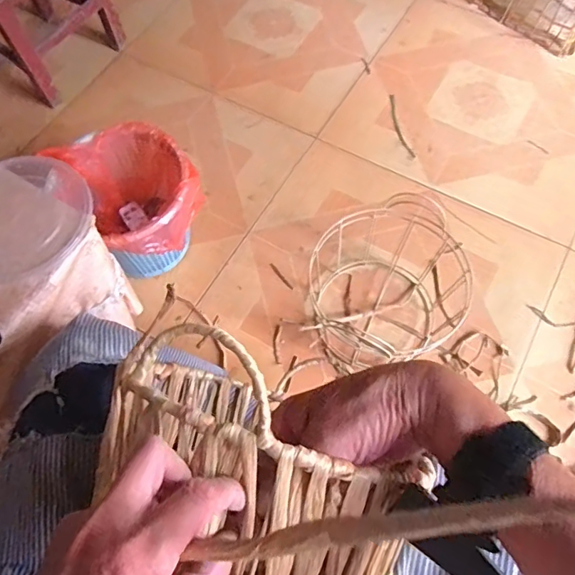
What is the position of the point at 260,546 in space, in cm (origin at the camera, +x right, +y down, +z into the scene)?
(-1.3, 11.8, 22.6)

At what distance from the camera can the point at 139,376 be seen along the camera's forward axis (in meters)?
0.33

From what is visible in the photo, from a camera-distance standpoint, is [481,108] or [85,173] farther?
[481,108]

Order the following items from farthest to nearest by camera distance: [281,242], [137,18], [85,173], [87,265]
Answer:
[137,18] → [281,242] → [85,173] → [87,265]

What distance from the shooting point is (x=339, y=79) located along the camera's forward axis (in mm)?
1203

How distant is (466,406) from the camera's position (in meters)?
0.28

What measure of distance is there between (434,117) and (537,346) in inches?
21.99

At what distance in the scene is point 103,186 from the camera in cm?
91.4

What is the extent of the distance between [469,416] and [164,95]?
3.699 feet

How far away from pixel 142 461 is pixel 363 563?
168 mm

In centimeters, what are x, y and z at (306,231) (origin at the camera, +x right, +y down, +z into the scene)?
(4.0, -12.0, 102.7)

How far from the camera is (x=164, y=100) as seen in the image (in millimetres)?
1171

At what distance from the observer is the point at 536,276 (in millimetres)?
1004

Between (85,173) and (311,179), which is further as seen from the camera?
(311,179)

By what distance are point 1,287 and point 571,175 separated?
3.630ft

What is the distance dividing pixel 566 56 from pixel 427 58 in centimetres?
34.6

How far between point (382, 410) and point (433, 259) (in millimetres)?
708

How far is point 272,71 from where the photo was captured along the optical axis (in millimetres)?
1221

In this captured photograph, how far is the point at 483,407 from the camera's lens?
28.2 cm

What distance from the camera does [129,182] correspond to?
0.93 m

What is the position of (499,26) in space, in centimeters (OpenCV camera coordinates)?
(55.7, -68.9, 127.1)

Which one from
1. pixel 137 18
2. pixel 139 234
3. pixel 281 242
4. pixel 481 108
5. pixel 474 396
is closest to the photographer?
pixel 474 396

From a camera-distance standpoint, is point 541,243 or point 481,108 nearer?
point 541,243
